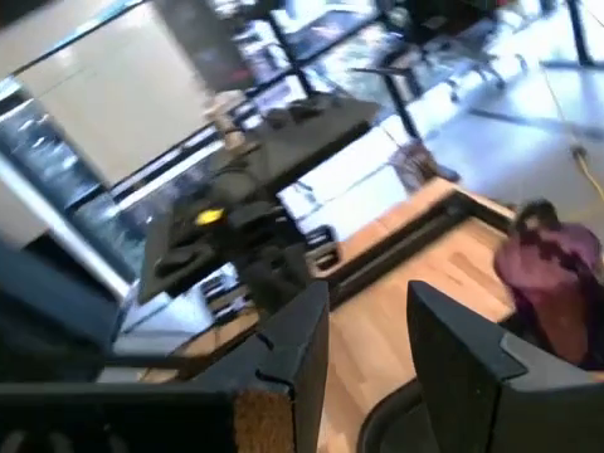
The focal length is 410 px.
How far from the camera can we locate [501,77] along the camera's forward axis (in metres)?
3.35

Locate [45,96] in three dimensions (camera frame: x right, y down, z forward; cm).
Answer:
(-183.6, -93.9, 307.8)

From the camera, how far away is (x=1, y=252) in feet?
9.75

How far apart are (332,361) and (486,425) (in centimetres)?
57.9

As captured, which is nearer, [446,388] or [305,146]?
[446,388]

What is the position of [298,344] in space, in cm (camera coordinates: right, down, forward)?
(0.0, 2.0, 7.0)

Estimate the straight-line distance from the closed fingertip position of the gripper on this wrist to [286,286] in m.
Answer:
0.36

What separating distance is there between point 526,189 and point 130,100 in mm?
2790

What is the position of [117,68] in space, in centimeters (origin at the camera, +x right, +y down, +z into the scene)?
(-132.9, -114.6, 306.4)

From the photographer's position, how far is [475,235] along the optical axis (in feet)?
2.18

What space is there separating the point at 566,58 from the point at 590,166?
5.288 ft

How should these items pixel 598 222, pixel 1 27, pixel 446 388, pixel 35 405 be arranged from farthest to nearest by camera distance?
pixel 1 27
pixel 598 222
pixel 446 388
pixel 35 405

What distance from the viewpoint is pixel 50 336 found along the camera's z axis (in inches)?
111.61

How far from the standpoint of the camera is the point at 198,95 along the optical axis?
3181mm

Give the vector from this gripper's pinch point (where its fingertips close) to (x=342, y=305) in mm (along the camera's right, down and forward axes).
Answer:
(53, 118, 601)

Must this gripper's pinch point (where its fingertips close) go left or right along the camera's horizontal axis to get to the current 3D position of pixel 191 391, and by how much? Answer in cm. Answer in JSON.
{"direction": "left", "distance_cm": 2.9}

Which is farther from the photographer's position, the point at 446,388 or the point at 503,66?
the point at 503,66

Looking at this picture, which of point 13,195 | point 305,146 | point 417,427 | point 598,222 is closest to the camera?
point 417,427

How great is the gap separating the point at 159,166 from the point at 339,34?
173.1cm

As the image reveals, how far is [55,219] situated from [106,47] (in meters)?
1.38

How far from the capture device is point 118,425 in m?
0.04

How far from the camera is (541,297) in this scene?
0.34m

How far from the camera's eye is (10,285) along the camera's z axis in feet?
9.06

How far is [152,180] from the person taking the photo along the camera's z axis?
11.106ft

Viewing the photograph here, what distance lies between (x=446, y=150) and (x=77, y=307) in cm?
295.7

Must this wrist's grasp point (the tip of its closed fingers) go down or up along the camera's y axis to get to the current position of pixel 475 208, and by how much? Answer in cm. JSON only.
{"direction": "up", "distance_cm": 5.2}

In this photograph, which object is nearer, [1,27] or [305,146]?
[305,146]
